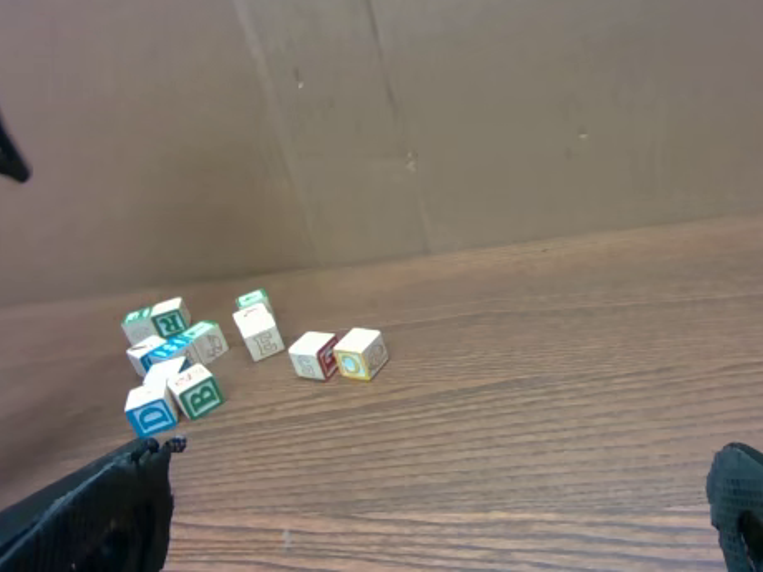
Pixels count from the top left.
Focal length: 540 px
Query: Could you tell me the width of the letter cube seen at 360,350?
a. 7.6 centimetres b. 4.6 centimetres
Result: b
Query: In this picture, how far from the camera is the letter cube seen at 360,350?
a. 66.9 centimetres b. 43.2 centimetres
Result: b
